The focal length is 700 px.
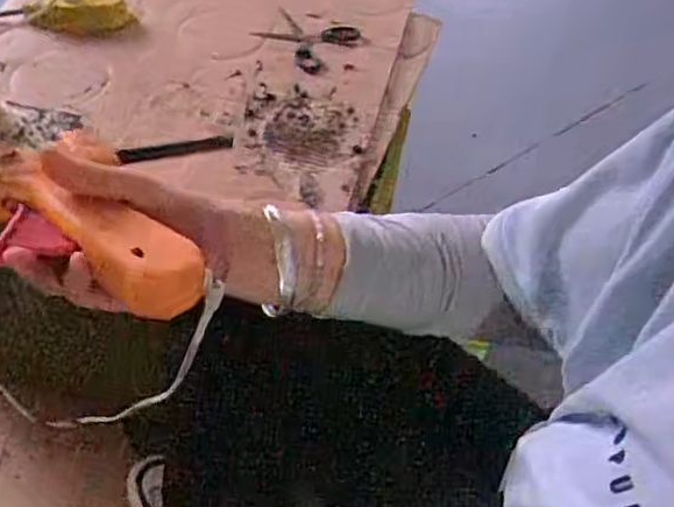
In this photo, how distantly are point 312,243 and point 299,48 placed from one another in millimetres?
537

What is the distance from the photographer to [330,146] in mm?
785

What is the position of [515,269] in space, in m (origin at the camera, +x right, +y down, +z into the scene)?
(0.106, 0.009, 0.441)

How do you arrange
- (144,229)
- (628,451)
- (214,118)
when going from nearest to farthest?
(628,451) < (144,229) < (214,118)

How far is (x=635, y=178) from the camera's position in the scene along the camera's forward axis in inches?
13.36

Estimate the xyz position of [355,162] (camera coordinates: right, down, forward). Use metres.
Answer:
(0.018, -0.101, 0.771)

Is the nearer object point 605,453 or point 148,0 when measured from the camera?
point 605,453

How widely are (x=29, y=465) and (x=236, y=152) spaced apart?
47.4cm

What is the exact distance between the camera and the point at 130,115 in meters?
0.773

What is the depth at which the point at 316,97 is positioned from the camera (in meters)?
0.832

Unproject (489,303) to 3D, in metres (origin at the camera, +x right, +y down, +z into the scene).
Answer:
(0.095, 0.031, 0.463)

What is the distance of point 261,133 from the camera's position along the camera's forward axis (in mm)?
785

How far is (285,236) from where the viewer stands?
416mm

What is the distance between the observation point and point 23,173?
14.45 inches

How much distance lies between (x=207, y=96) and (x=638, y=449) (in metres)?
0.635

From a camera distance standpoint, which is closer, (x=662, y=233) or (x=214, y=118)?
(x=662, y=233)

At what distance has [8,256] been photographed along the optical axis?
1.101ft

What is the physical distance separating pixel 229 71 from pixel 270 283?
50.2 centimetres

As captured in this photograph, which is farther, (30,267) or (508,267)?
(508,267)

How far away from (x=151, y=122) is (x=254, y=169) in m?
0.142

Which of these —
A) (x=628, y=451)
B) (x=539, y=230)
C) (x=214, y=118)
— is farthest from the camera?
(x=214, y=118)

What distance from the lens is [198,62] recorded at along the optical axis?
2.759 ft

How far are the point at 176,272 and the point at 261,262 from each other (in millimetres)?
76
